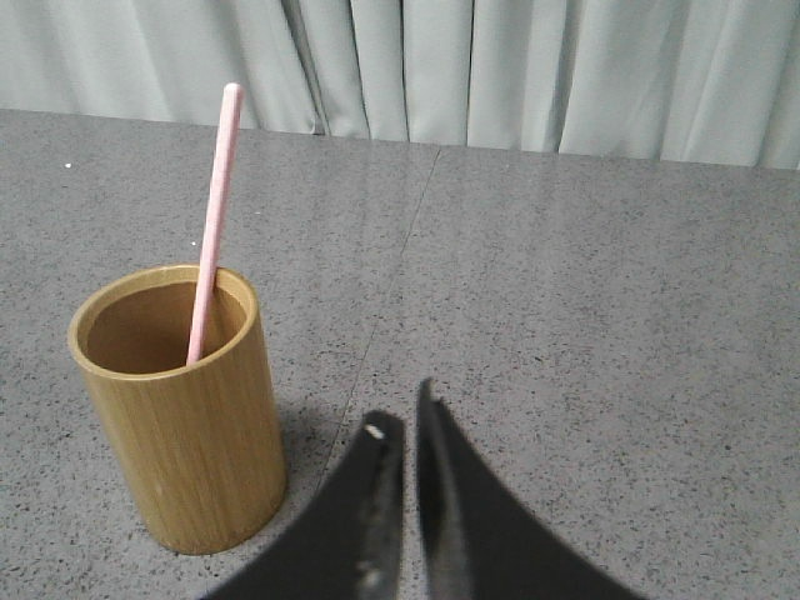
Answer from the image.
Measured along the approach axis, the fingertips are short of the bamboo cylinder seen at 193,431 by 5.2 in.
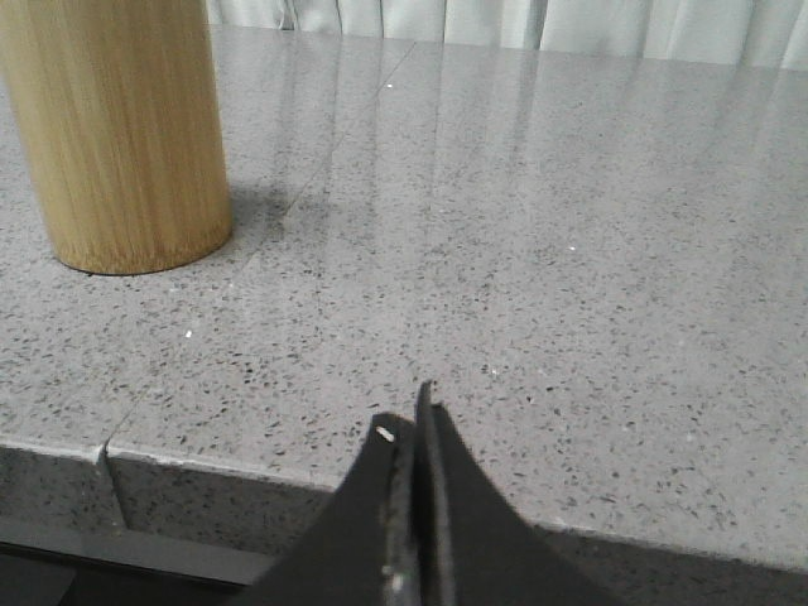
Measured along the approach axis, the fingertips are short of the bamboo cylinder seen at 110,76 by 5.5 in.
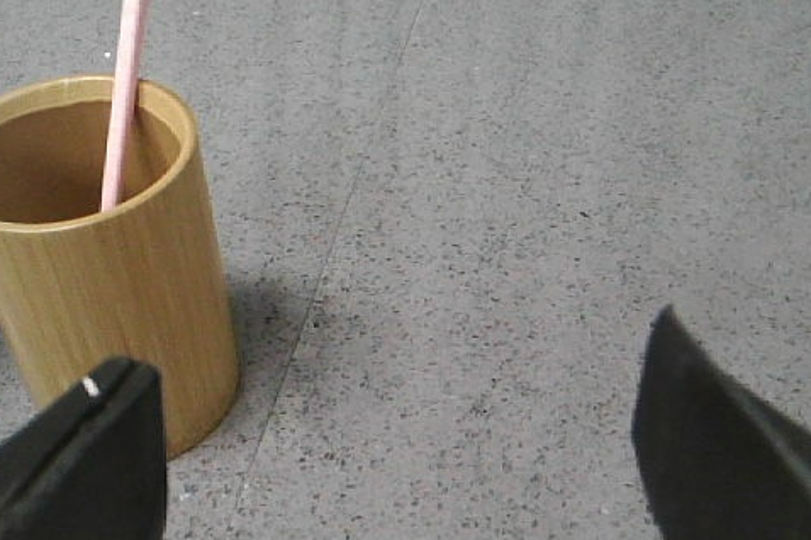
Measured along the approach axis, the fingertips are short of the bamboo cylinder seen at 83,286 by 5.2 in.
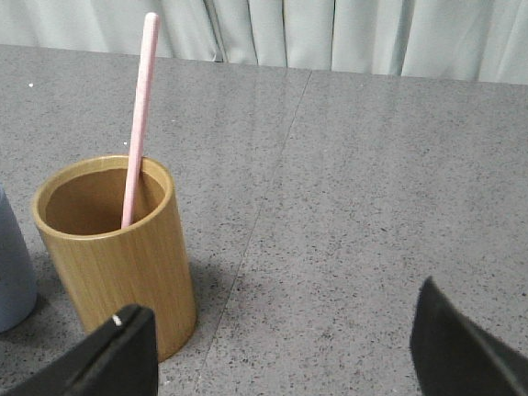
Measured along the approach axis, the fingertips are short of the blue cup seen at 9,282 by 7.4 in.
